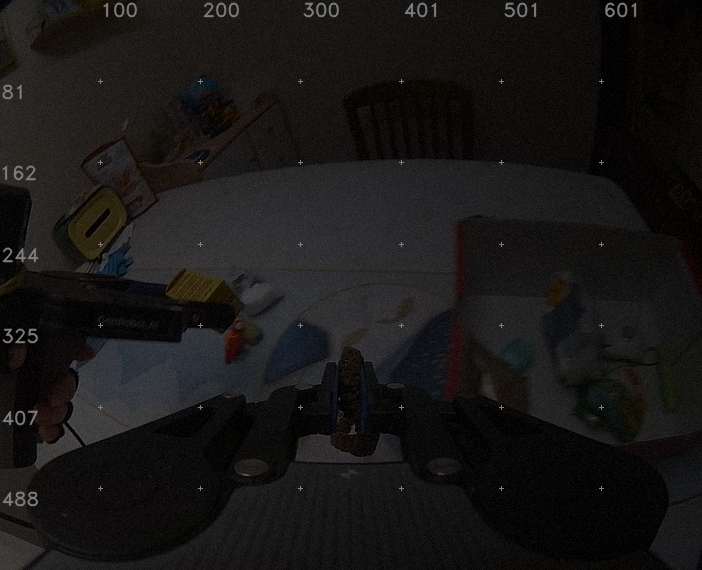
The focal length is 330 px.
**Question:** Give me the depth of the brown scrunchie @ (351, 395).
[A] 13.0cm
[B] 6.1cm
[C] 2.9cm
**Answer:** A

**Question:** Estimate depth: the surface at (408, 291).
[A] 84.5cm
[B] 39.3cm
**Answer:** B

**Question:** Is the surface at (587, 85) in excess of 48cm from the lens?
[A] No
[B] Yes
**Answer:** B

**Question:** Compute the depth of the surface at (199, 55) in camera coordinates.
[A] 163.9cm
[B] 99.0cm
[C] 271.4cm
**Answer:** B

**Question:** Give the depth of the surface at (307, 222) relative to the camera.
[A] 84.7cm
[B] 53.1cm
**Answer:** B

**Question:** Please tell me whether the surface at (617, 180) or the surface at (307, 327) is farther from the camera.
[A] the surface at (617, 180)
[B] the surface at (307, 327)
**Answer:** A

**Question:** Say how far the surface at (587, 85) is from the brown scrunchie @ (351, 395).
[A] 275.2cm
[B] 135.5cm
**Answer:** B

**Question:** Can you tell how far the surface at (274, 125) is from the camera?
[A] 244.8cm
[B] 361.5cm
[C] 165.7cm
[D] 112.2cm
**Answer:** D

